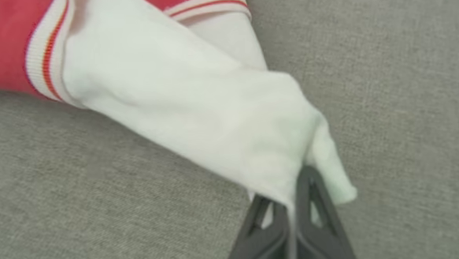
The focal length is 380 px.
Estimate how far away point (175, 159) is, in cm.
16.0
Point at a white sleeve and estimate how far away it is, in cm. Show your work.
Pixel: (213, 121)
Endpoints: (179, 153), (232, 58)
Size in the image = √((232 - 179)² + (153 - 58)²) = 109 px
True size ≈ 3.3 cm
Distance from the camera = focal length · true size / size in the image = 380 · 3.3 / 109 = 11.5 cm
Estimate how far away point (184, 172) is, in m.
0.158
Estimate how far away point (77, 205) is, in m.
0.149
